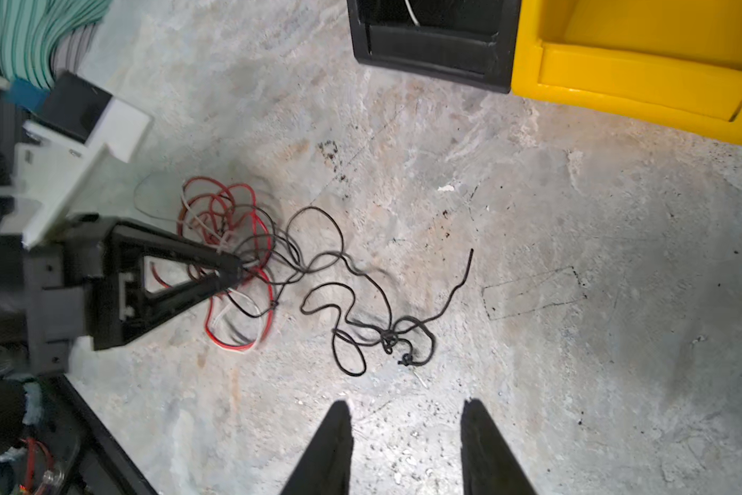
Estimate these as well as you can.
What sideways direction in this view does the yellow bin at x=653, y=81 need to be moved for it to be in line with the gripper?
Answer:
left
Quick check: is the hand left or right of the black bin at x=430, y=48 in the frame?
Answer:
left
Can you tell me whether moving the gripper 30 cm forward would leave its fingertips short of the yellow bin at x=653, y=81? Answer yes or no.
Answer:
No.
